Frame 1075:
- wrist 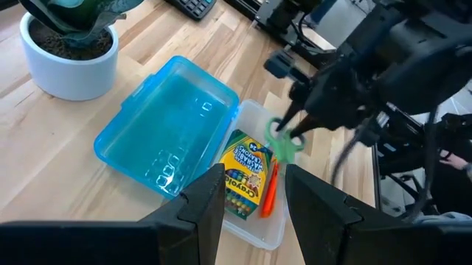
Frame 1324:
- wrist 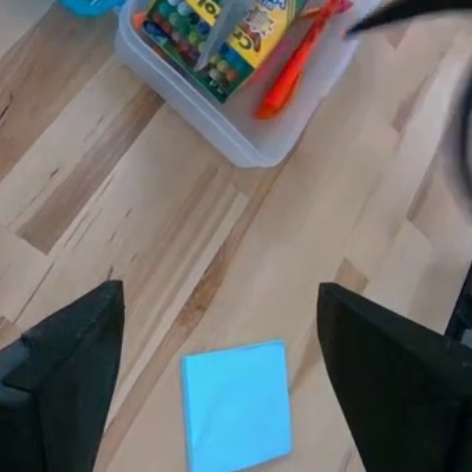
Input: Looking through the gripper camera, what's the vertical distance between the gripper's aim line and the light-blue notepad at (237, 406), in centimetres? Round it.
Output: Down: 16 cm.
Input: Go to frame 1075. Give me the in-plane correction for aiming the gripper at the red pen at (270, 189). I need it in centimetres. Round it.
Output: Right: 4 cm, down: 16 cm.
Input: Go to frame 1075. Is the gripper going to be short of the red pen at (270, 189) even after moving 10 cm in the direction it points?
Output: Yes.
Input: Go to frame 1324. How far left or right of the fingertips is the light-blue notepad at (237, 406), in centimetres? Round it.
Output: Right: 2 cm.
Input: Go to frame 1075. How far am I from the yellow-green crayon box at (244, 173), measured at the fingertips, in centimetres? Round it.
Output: Roughly 23 cm.
